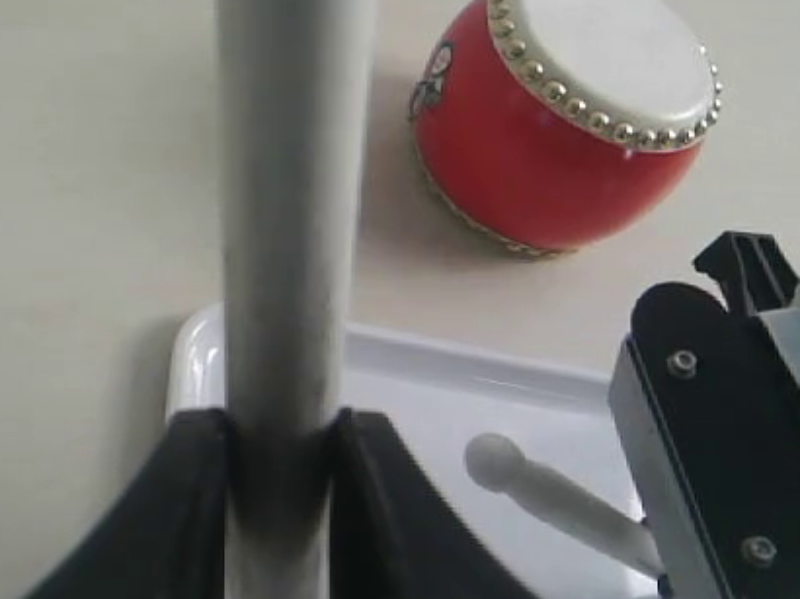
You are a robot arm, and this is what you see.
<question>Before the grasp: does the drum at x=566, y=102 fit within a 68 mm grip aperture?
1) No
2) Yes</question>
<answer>1) No</answer>
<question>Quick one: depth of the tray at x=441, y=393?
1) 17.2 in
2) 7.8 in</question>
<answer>1) 17.2 in</answer>
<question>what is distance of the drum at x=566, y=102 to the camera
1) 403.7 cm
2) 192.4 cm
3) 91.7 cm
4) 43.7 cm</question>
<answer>4) 43.7 cm</answer>
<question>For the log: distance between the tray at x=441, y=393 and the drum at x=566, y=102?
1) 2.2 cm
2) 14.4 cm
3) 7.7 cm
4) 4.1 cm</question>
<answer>2) 14.4 cm</answer>
